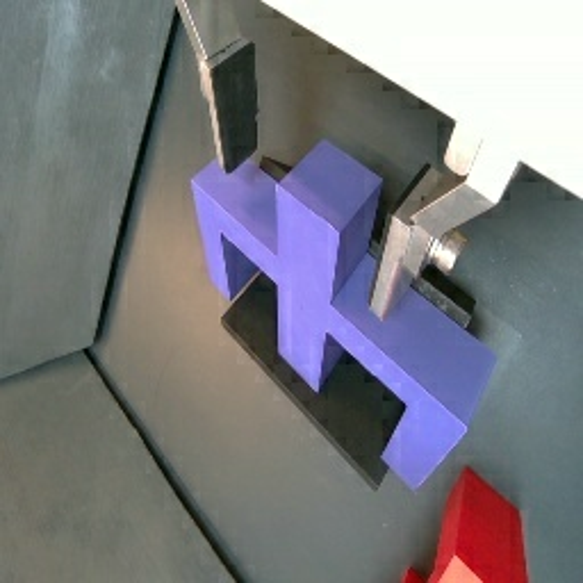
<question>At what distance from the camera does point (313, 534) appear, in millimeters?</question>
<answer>250 mm</answer>
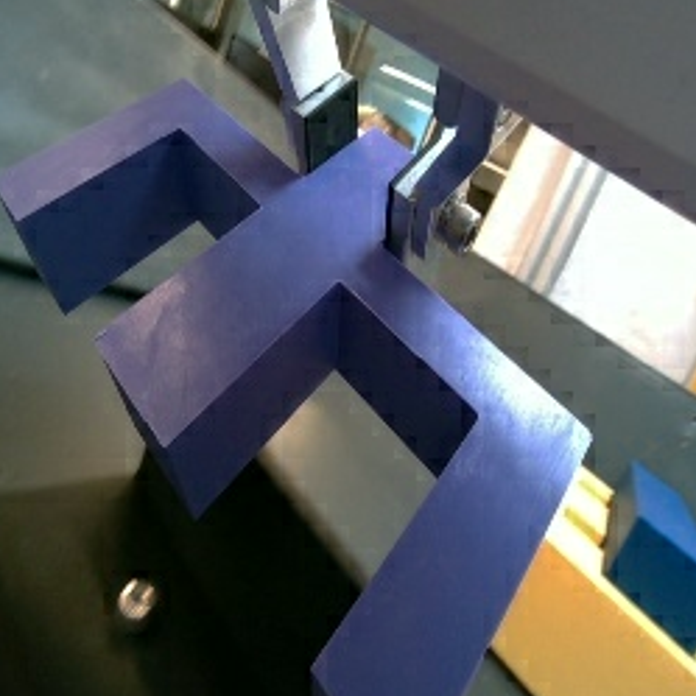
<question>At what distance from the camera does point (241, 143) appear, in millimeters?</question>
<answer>194 mm</answer>
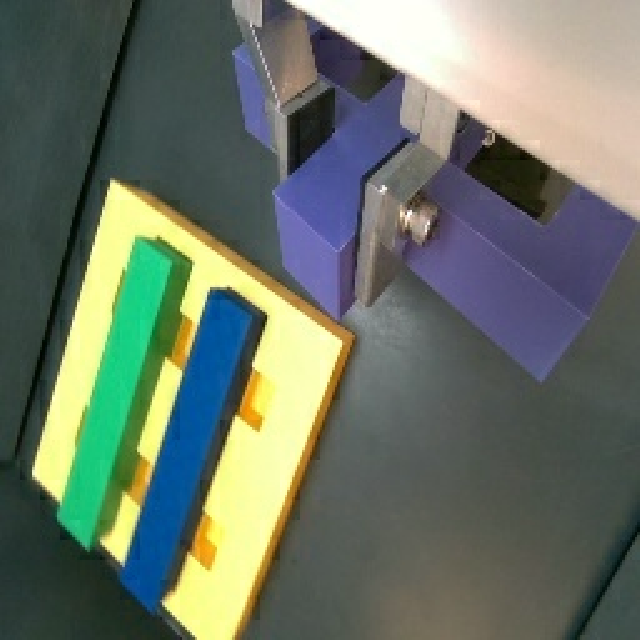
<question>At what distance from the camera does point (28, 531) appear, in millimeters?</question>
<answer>412 mm</answer>
